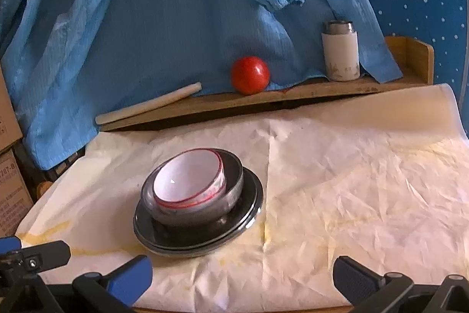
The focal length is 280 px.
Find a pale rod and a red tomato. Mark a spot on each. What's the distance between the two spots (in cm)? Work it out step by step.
Pale rod: at (147, 104), depth ≈ 53.0 cm
Red tomato: at (251, 74), depth ≈ 46.2 cm
Gap in the image plane ≈ 20.7 cm
Depth gap = 53.0 - 46.2 = 6.8 cm
Total distance = √(gap in the image plane² + depth gap²) = √(20.7² + 6.8²) = 21.8 cm
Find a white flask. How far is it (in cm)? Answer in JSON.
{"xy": [340, 51], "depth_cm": 43.4}
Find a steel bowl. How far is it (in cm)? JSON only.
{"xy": [224, 200], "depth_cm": 29.8}
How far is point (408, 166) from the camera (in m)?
0.35
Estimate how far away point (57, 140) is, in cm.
47.1
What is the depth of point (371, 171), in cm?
36.2
